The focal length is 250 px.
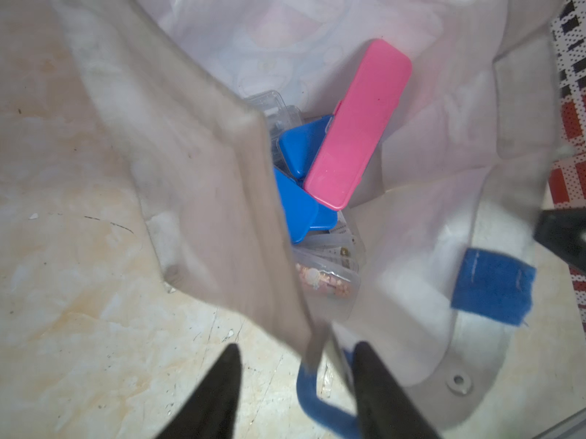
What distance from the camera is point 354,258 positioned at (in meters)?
0.246

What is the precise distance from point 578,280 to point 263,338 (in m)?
0.608

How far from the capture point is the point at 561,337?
434mm

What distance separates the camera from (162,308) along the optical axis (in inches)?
10.38

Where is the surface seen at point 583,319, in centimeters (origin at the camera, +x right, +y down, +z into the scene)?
(54.0, 17.5, 45.7)

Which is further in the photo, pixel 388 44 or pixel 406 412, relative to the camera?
pixel 388 44

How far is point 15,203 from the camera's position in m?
0.238

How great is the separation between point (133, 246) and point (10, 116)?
17.1 centimetres

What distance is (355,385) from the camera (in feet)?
0.263

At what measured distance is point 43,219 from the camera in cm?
24.3

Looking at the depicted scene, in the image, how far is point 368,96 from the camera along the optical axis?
233 millimetres

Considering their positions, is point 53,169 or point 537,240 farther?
point 53,169

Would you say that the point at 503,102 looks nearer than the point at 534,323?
Yes

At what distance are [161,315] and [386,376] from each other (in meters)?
0.259

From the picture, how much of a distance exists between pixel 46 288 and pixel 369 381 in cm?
30.8

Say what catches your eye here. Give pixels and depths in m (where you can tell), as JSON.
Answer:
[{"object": "clear case", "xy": [324, 273]}, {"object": "pink case", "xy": [359, 122], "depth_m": 0.238}]

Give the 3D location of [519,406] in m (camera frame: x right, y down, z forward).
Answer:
(0.354, 0.275, 0.386)

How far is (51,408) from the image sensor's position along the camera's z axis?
22.7cm
